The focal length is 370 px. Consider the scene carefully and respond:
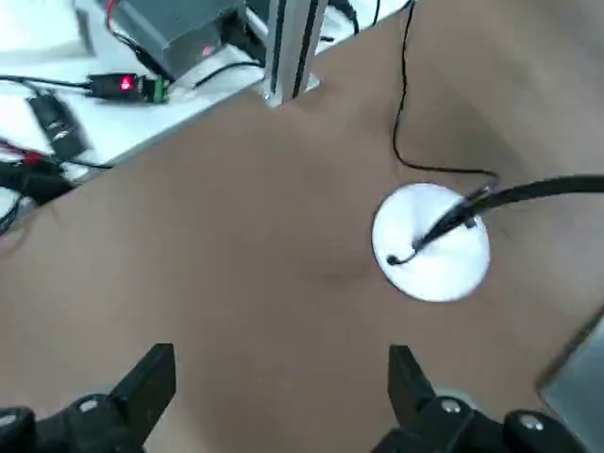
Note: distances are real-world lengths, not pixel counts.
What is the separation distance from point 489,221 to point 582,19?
16.15 inches

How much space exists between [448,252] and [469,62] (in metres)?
0.294

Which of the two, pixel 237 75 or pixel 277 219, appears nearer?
pixel 277 219

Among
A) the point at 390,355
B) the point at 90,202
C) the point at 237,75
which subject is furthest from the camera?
the point at 237,75

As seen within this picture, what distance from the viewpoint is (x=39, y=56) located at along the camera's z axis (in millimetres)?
427

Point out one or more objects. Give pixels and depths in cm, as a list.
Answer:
- metal post (291, 46): 36.1 cm

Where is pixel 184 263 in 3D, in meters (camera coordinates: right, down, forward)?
(-0.123, 0.033, 0.378)

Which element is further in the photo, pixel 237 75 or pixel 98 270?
pixel 237 75

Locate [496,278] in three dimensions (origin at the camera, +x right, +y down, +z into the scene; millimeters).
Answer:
(224, 55, 422)

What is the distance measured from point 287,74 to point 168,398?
35.7 centimetres

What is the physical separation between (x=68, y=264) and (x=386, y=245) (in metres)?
0.330

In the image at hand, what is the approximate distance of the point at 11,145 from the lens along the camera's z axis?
1.271 ft

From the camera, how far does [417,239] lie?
0.414 meters

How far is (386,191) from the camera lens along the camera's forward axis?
43.7 cm

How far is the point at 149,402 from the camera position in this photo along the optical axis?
0.385ft

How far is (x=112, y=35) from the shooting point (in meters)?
0.453

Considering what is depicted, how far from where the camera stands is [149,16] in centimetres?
41.0

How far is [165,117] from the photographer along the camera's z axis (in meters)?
0.434
